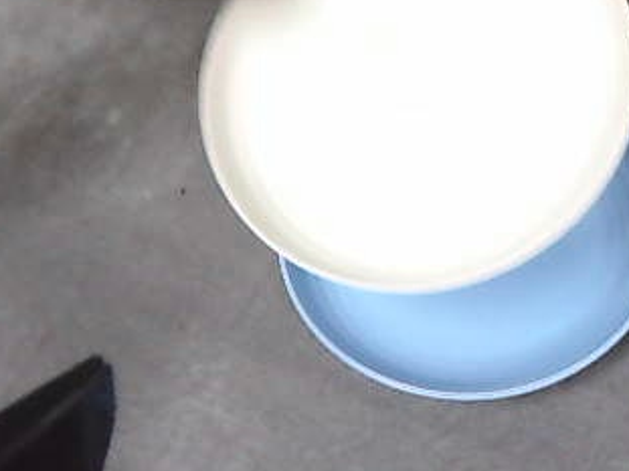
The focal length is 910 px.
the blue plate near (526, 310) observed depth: 45.0 centimetres
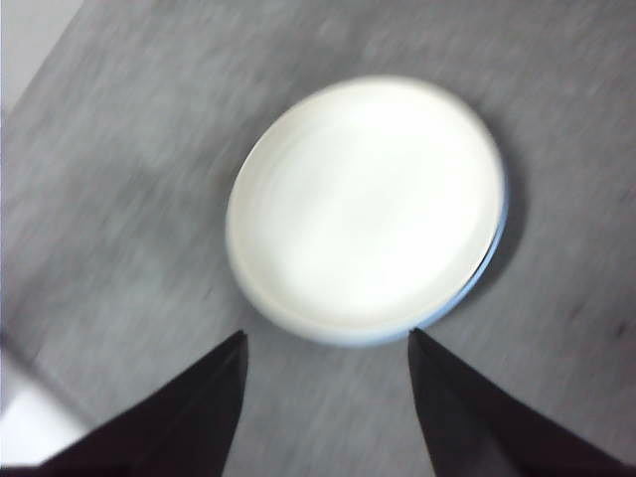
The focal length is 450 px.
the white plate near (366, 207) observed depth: 34.4 centimetres
